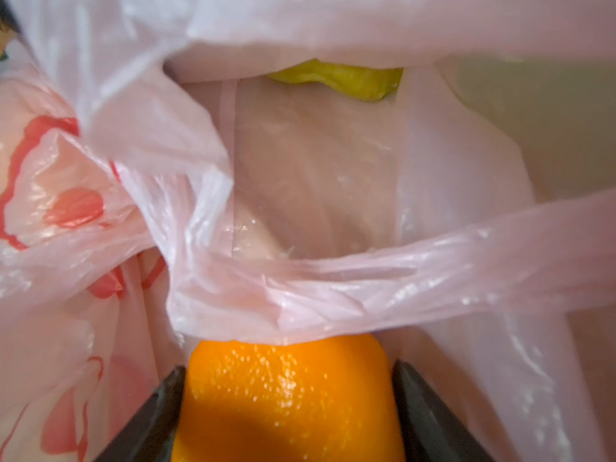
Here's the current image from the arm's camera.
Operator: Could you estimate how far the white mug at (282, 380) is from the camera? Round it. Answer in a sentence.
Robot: I don't see a white mug.
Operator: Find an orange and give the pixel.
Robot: (287, 413)
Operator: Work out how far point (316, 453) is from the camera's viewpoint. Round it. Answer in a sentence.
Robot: The camera is 0.07 m from point (316, 453).
